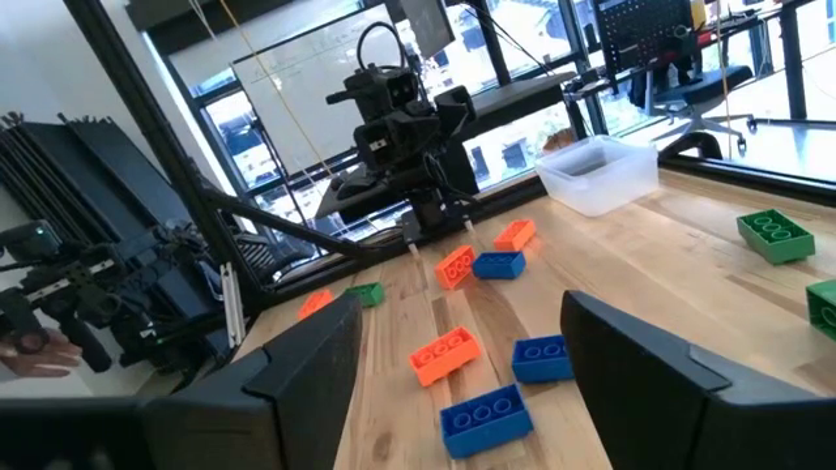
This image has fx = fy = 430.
An arrow in the image starts at the blue block @ 486,422 and ends at the green block @ 773,235. Ignoring vertical movement, which way does it point, right or left?
Answer:
Right
Would a coin placed midway between the blue block @ 486,422 and the green block @ 773,235 be on the right of the green block @ 773,235 in the photo?
Answer:
No
